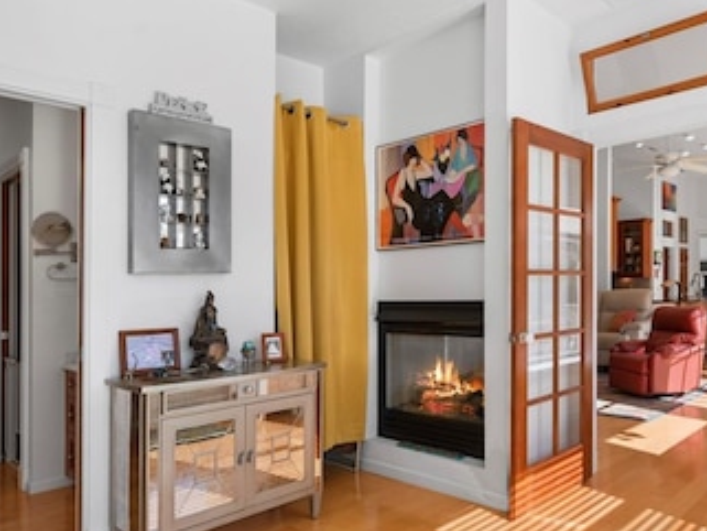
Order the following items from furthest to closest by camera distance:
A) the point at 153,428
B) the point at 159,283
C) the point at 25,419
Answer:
the point at 25,419
the point at 159,283
the point at 153,428

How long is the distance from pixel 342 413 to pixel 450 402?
0.70 metres

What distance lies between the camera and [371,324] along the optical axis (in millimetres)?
4098

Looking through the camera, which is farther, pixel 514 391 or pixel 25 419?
pixel 25 419

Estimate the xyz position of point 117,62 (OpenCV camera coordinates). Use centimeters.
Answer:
(-108, -95, 314)

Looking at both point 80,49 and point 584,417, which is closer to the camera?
point 80,49

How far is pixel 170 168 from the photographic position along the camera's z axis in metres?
3.26

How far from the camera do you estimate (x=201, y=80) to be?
11.2 ft

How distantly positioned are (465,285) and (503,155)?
2.72ft

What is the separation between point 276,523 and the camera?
3225 mm

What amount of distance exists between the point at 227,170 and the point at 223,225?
30cm

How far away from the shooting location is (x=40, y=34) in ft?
9.62

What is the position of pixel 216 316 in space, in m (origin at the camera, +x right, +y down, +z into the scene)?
(-0.70, 0.28, 3.40)

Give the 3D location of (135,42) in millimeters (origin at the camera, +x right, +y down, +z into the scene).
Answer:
(-1016, -1072, 3204)

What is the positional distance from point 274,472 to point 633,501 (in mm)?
1979

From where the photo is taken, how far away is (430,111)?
3.86m

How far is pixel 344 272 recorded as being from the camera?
3962 mm

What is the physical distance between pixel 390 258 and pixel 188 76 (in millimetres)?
1631

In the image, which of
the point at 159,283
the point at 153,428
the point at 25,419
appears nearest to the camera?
the point at 153,428

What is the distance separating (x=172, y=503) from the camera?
9.04 ft

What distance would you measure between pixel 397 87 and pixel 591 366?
88.9 inches

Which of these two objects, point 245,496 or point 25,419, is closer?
point 245,496

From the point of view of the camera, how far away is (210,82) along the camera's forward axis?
3.43 meters
